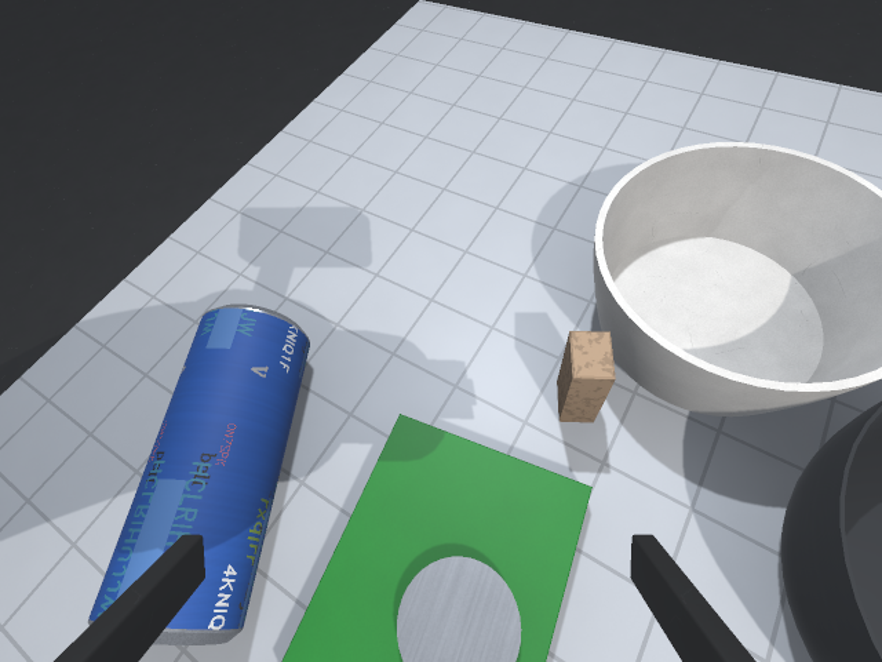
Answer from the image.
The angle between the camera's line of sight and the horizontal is 59°.
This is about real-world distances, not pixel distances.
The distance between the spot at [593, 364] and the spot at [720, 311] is 10.2 centimeters.
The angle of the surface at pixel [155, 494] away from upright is 78°.
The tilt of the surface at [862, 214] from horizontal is 82°.
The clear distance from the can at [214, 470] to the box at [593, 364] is 12.4 centimeters.
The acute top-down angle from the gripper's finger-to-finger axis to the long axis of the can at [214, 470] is 86°.
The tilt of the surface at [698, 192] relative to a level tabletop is 79°.
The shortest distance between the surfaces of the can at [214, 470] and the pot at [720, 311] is 14.1 centimeters.
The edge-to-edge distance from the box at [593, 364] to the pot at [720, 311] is 0.7 centimeters.
